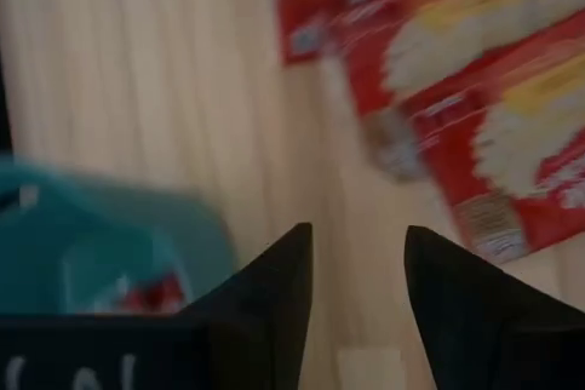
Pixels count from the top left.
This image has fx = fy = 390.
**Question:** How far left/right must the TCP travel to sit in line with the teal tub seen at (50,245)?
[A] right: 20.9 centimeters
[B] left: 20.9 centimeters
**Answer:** B

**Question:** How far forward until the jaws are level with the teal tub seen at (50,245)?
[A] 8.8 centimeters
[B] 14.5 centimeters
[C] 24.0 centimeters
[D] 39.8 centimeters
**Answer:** B

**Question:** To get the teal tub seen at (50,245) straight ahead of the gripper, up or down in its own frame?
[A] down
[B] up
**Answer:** A

